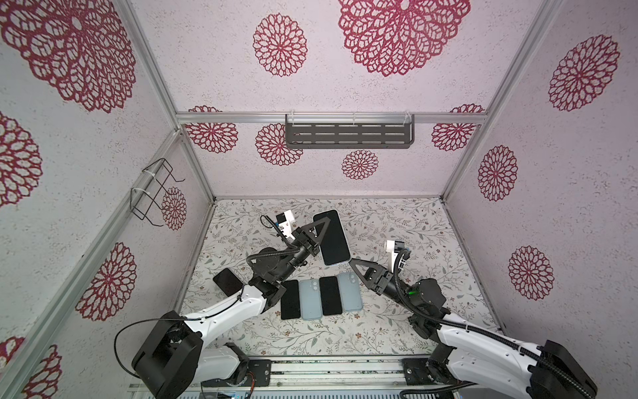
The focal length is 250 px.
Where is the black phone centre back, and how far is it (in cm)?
(331, 302), 88.9 cm
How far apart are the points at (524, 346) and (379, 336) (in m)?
0.434
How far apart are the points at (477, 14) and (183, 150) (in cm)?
111.3
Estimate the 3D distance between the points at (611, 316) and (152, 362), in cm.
98.4
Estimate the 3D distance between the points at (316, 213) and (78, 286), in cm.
83.9
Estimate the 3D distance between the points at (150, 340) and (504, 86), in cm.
122.5
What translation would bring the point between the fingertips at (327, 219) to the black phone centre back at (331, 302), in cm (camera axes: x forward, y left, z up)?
20.9, -2.4, -29.7
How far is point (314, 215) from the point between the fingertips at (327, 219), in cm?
3.7
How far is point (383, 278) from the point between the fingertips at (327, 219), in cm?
21.3
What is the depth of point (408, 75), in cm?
84.4
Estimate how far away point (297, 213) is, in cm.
117.6
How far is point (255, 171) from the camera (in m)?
1.154
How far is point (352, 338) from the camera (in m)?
0.826
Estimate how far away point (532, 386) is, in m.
0.429
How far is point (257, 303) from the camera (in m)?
0.567
